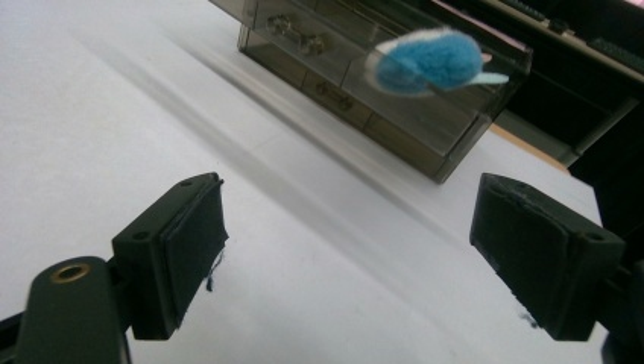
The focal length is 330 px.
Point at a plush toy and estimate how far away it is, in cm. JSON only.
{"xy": [435, 56], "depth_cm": 17.0}
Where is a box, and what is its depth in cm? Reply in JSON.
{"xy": [312, 40], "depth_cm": 18.4}
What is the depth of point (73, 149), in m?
0.178
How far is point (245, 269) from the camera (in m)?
0.162
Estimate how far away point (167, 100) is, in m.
0.235
